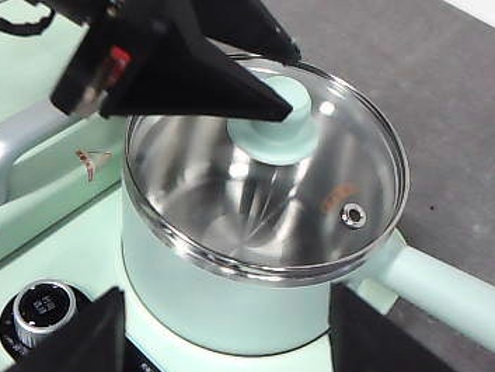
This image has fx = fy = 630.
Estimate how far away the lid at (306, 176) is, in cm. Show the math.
Physical size: about 15.2 cm
Endpoints: (125, 151), (407, 190)
Size in pixels = sqrt((407 - 125)^2 + (190 - 151)^2) = 285 px
Distance = focal length * physical size / size in pixels = 630 * 15.2 / 285 = 33.6 cm
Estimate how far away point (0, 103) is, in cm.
41.9
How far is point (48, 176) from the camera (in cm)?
38.3
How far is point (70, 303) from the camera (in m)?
0.345
